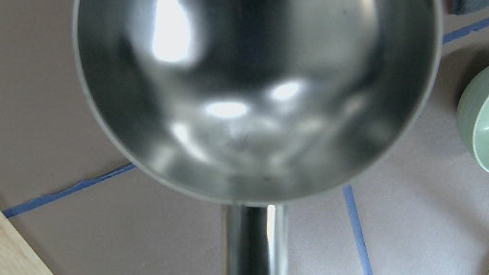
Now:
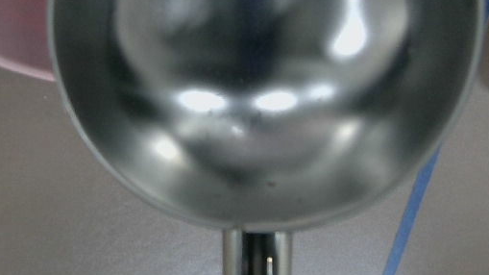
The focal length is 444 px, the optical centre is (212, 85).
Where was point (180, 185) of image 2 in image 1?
moved
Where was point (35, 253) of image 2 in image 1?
[24, 59]
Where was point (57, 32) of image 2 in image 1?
moved
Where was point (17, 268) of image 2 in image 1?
[18, 77]
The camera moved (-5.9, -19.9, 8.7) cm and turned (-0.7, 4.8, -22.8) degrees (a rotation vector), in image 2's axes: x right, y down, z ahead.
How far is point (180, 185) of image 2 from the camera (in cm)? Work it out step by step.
Same point in image 1: it moved, so can't triangulate
Depth by eye ≈ 11.2 cm
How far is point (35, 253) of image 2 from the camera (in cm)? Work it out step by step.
Same point in image 1: (24, 59)
Lens distortion: small
Corrected for the turn = (24, 59) rotated by (0.7, -4.8, 22.8) degrees = (6, -29)
Disparity in y = -29 − 253 = -282 px
Pixels from centre = -29 − 85 = -114 px
Depth = (focal length × move down − pixels from centre × move ahead) ÷ disparity = (444 × (-19.9) − (-114) × 8.7) ÷ (-282) = (-8835.6 − (-991.8)) ÷ (-282) = -7843.8 ÷ (-282) = 27.8 cm
